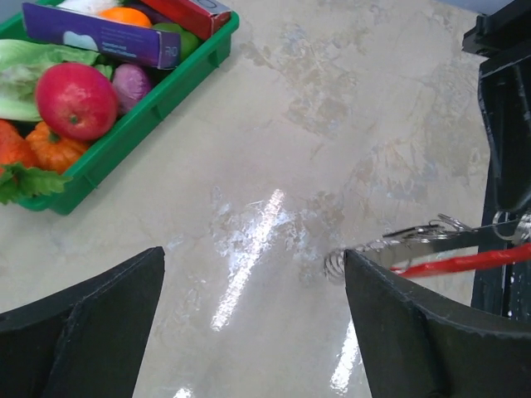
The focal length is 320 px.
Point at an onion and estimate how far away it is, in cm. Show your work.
Location: (131, 83)
Edges: (114, 74), (139, 100)
Size in pixels = sqrt((139 - 114)^2 + (100 - 74)^2) = 36 px
Actual size: about 4.5 cm
Distance = focal length * actual size / size in pixels = 320 * 4.5 / 36 = 40.0 cm
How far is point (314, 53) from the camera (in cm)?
52.6
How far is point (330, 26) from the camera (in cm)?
55.7
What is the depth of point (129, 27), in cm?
36.6
